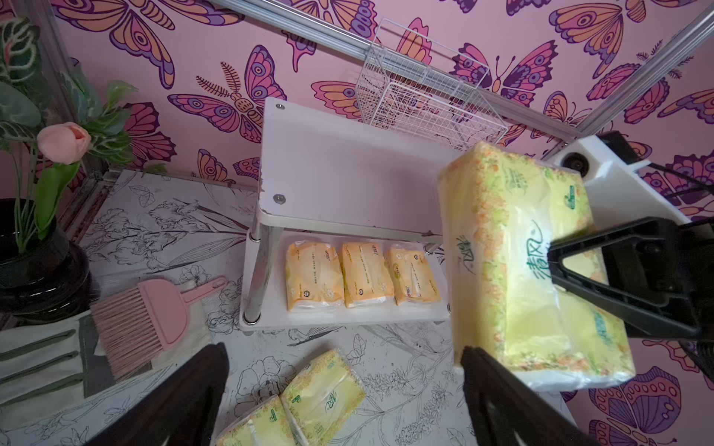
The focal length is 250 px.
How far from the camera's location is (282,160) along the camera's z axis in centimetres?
26.8

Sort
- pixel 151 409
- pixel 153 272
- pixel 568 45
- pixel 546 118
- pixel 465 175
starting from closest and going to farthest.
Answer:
pixel 151 409, pixel 465 175, pixel 153 272, pixel 568 45, pixel 546 118

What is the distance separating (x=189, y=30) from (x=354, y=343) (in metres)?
0.626

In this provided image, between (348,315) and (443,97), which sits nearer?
(348,315)

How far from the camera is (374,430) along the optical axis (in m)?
0.451

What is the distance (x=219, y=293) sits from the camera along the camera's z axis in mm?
495

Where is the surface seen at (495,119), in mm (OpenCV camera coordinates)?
(391, -244, 653)

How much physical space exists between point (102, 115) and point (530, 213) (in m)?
0.444

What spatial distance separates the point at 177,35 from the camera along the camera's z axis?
42.8cm

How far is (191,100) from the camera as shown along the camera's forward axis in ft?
1.695

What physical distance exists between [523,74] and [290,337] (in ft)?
2.552

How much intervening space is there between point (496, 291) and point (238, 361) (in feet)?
1.509

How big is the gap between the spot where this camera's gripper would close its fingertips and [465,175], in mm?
113

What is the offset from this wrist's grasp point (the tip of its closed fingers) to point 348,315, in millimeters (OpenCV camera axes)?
(5, 128, 398)

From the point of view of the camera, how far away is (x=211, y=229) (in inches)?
22.46

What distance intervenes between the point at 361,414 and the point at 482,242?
1.526ft

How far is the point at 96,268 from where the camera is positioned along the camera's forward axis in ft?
1.465

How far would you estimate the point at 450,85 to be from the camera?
0.554m

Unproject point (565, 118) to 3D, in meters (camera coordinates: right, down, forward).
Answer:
(0.629, -0.267, 0.714)

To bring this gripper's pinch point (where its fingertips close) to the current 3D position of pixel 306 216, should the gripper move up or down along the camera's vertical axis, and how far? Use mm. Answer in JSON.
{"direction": "up", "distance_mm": 52}

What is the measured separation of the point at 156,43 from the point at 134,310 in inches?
16.85

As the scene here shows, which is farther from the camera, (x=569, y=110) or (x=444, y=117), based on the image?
(x=569, y=110)

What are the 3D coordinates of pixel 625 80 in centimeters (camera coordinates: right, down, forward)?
(72.4, -33.4, 64.5)

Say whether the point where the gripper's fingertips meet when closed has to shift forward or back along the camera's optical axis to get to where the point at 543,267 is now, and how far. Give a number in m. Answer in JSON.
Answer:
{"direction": "forward", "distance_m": 0.039}

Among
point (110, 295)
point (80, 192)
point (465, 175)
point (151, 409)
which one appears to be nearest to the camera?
point (151, 409)

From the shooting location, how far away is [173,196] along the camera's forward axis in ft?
1.923
